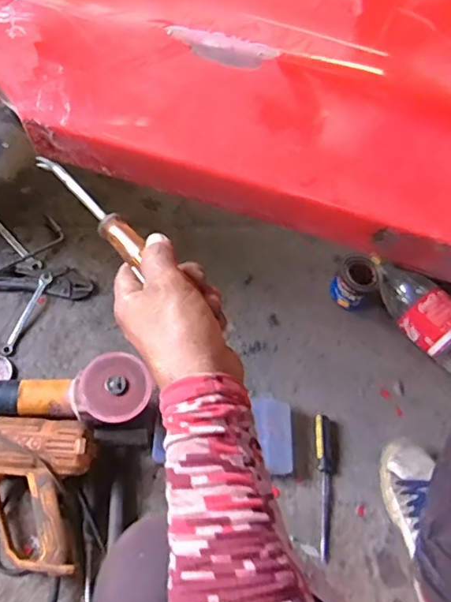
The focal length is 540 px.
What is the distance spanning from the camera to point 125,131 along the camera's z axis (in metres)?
0.47

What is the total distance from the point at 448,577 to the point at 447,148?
0.51 metres

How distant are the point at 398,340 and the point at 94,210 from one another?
0.72 metres

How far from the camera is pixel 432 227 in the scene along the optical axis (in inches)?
18.04

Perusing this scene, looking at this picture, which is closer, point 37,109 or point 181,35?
point 181,35

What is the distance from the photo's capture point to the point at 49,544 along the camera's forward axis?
2.427 ft

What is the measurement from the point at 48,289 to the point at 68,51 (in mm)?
573

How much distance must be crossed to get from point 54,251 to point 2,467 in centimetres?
40.5

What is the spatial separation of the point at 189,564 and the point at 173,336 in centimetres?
12.3

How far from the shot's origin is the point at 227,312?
99.6 cm

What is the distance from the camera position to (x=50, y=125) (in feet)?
1.58

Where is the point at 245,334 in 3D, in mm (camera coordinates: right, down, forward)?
(33, 56, 988)

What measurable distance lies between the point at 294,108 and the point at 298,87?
0.054 feet

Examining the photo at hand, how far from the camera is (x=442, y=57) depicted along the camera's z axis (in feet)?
1.39

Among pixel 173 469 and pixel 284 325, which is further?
pixel 284 325

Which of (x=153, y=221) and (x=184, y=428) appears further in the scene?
(x=153, y=221)

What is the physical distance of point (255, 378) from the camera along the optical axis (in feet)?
3.11

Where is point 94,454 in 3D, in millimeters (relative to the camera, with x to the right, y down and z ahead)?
(-195, 223, 809)

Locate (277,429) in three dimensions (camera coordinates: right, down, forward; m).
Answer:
(0.078, 0.198, 0.888)

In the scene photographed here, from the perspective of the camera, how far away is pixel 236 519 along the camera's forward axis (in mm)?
309

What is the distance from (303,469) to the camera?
0.88 meters

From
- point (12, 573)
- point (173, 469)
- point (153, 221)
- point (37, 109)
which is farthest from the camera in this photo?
point (153, 221)

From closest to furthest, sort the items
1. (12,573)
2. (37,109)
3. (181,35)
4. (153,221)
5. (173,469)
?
(173,469), (181,35), (37,109), (12,573), (153,221)
